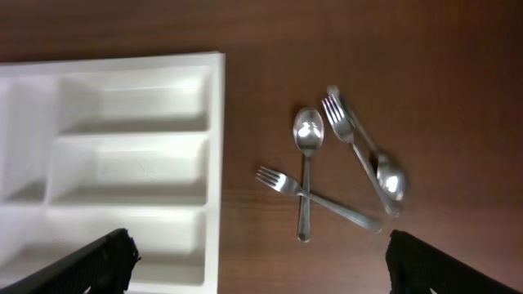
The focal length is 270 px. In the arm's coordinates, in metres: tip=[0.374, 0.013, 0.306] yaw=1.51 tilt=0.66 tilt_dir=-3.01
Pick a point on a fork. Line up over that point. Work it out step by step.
Fork: at (282, 183)
Spot straight below the gripper: (291, 214)
Error right in the image ≈ -0.013 m
Error up in the image ≈ 0.045 m
Image right, in the arm's axes = (cos(yaw), sin(yaw)) = (cos(1.51), sin(1.51)) = (0.061, 0.998)
Image up, in the arm's axes = (-sin(yaw), cos(yaw)) = (-0.998, 0.061)
Move = error right * image right + error up * image up = -0.013 * (0.061, 0.998) + 0.045 * (-0.998, 0.061) = (-0.046, -0.010) m
Goal = tip + move = (0.374, 0.013) + (-0.046, -0.010) = (0.328, 0.003) m
Length of the move = sqrt((-0.046)^2 + (-0.010)^2) = 0.047 m
Lined up before moving (within 0.02 m)? 0.047 >= 0.02, so no
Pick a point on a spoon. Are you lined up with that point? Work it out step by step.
Spoon: at (307, 129)
Spot straight below the gripper: (291, 214)
Error right in the image ≈ 0.027 m
Error up in the image ≈ 0.125 m
Image right, in the arm's axes = (cos(yaw), sin(yaw)) = (cos(1.51), sin(1.51)) = (0.061, 0.998)
Image up, in the arm's axes = (-sin(yaw), cos(yaw)) = (-0.998, 0.061)
Move = error right * image right + error up * image up = 0.027 * (0.061, 0.998) + 0.125 * (-0.998, 0.061) = (-0.123, 0.035) m
Goal = tip + move = (0.374, 0.013) + (-0.123, 0.035) = (0.251, 0.048) m
Length of the move = sqrt((-0.123)^2 + 0.035^2) = 0.128 m
Lined up (within 0.02 m)? 0.128 >= 0.02, so no
